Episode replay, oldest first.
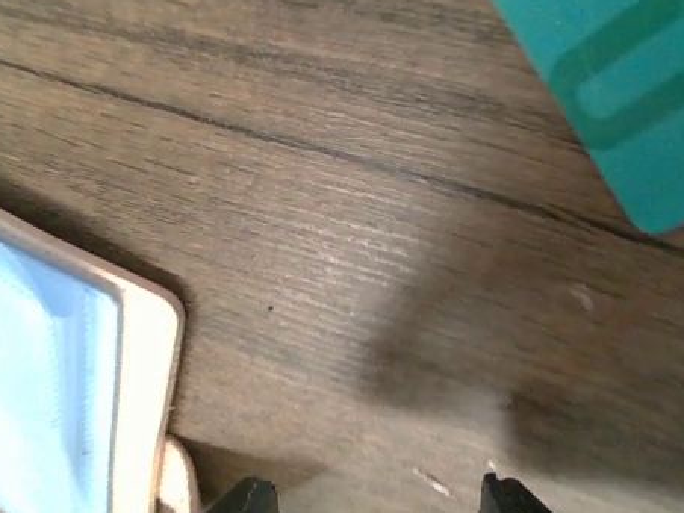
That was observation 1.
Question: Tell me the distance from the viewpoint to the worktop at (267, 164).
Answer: Somewhere near 10.0 cm.

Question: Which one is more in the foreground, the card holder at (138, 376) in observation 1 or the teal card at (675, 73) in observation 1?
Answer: The nearer one is the teal card.

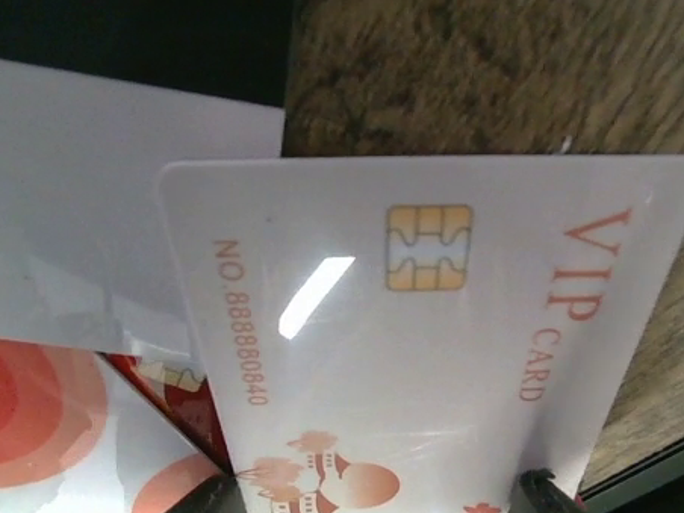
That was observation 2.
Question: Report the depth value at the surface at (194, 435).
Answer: 8.5 cm.

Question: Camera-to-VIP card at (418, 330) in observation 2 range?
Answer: That's 6.8 cm.

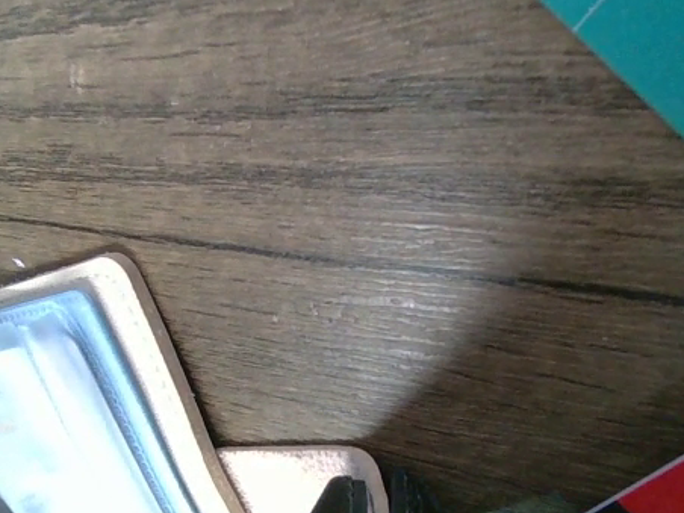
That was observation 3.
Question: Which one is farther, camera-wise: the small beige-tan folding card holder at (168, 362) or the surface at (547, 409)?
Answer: Farther: the small beige-tan folding card holder at (168, 362)

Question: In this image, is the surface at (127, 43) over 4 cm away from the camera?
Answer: Yes.

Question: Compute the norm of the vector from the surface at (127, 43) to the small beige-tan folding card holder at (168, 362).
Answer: Close to 5.2 cm.

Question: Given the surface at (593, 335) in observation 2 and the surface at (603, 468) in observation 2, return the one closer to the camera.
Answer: That would be the surface at (593, 335) in observation 2.

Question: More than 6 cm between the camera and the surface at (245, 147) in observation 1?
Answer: Yes.

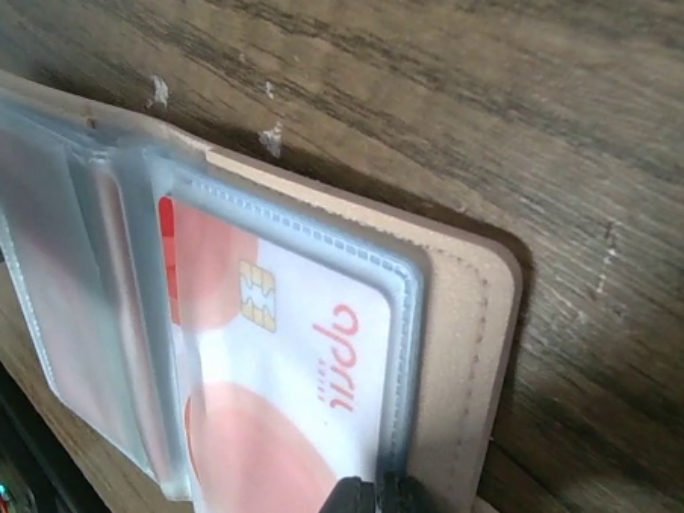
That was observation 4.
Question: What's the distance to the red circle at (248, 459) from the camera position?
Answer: I'd say 11.7 cm.

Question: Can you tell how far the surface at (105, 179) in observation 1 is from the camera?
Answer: I'd estimate 11.7 cm.

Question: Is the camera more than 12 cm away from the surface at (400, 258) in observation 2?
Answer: No.

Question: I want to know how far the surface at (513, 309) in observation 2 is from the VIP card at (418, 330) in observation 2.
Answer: 1.1 cm

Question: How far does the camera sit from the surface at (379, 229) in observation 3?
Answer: Estimated at 7.8 cm.

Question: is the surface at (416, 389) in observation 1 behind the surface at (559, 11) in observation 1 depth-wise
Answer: Yes.

